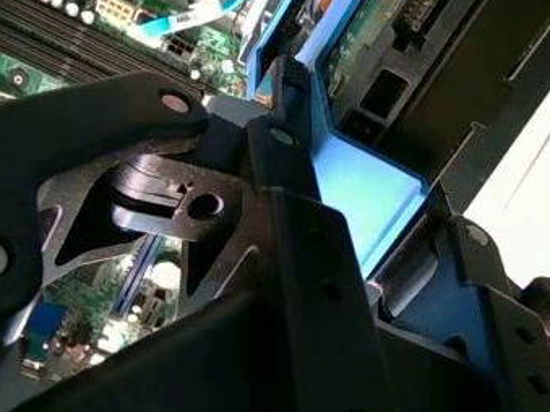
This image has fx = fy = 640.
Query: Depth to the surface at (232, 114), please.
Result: Approximately 4.9 inches.
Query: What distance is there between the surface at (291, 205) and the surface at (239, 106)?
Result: Just about 1.6 inches.
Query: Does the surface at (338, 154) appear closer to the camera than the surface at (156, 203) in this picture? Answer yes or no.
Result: No.
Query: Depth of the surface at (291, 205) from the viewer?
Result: Close to 3.7 inches.
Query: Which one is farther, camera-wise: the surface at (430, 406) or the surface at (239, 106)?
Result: The surface at (239, 106) lies farther out.
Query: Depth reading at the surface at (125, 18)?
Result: Roughly 14.0 inches.
